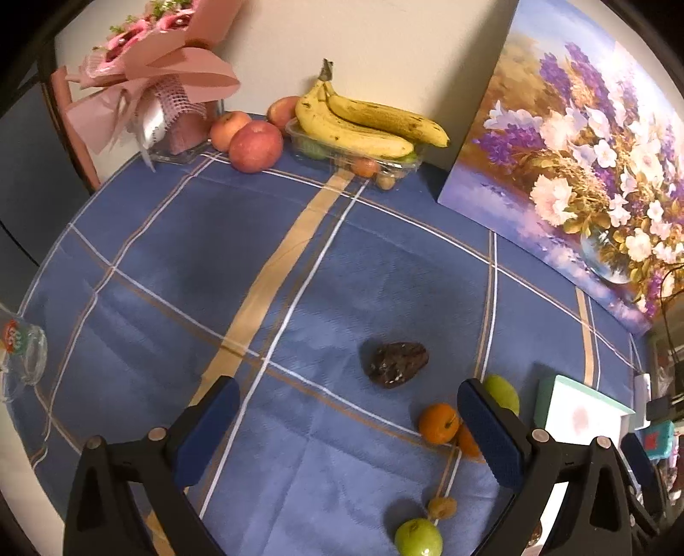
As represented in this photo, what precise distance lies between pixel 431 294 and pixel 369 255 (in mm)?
78

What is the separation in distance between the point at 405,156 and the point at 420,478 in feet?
1.17

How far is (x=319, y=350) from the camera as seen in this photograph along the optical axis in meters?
0.22

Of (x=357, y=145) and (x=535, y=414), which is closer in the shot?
(x=535, y=414)

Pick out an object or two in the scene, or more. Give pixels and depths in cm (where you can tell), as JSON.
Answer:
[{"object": "dark wrinkled fruit", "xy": [398, 364], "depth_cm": 20.2}, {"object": "pink bouquet", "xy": [163, 86]}, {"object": "green fruit", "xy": [502, 391], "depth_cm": 20.0}]

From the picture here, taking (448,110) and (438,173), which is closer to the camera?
(448,110)

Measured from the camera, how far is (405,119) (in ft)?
0.88

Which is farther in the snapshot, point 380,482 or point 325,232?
point 325,232

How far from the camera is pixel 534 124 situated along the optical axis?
0.20 m

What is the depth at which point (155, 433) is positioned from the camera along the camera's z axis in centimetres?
6.0

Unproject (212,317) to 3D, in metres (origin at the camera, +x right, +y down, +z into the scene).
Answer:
(-0.124, 0.016, 0.221)

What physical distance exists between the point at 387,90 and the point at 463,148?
0.15 metres

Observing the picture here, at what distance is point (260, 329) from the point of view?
8.82 inches

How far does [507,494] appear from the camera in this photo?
0.18m

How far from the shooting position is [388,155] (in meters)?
0.29

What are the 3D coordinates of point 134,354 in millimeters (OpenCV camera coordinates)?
(-206, 52, 191)

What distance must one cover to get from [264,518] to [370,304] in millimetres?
219

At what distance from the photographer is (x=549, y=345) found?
0.26 m
